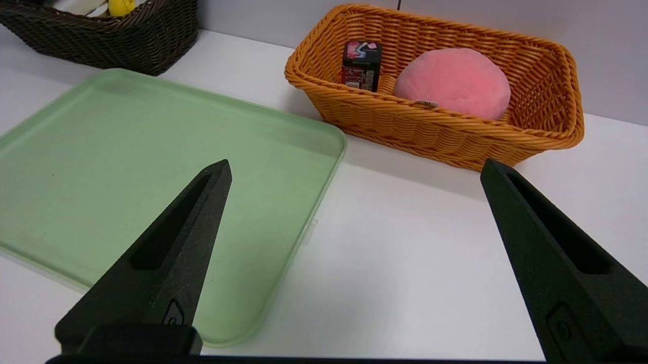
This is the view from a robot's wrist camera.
- What is the depth value of the orange basket?
- 329 millimetres.
- What is the maximum extent of the orange basket?
- 289 millimetres.
